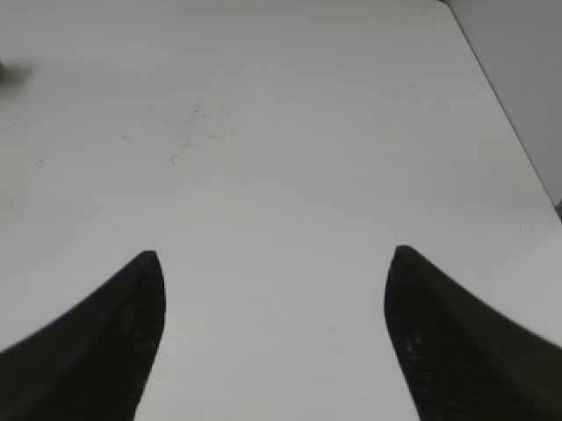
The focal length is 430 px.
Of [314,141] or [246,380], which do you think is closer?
[246,380]

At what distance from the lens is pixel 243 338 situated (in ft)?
1.050

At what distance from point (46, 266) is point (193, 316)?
0.419 ft

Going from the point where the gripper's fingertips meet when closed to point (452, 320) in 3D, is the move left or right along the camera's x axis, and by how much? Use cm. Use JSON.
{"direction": "right", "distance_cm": 3.4}

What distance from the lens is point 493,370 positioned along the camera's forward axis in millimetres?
70

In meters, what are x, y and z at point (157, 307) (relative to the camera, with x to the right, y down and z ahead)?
(-0.032, 0.029, 0.112)

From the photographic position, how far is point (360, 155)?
436 mm

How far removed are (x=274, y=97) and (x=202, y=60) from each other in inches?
4.24

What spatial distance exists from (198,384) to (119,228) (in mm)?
149

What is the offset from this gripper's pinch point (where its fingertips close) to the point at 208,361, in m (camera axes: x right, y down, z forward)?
(-0.052, 0.094, 0.188)

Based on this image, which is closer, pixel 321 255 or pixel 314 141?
pixel 321 255

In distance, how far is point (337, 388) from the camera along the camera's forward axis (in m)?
0.302

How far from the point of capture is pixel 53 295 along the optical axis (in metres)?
0.333

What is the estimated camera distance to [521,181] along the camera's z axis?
0.425m

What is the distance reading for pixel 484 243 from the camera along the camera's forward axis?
0.381 metres

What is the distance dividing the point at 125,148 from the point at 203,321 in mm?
198

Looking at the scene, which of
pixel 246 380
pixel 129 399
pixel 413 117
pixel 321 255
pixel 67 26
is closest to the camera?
pixel 129 399

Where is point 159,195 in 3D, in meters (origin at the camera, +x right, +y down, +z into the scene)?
(-0.113, 0.001, 0.395)

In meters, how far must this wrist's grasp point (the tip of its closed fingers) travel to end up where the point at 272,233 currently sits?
0.255

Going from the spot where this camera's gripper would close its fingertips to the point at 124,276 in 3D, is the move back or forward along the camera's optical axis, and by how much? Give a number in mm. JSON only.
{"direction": "back", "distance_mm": 21}

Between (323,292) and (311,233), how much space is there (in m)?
0.056

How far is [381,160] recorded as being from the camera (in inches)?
17.10

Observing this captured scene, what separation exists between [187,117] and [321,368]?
0.285 meters

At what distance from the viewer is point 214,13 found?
1.906ft

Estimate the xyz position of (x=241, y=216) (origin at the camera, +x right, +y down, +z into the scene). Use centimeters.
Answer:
(-3.8, 1.9, 38.6)

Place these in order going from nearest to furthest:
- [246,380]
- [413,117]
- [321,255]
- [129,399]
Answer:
1. [129,399]
2. [246,380]
3. [321,255]
4. [413,117]

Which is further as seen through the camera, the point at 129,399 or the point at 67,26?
the point at 67,26
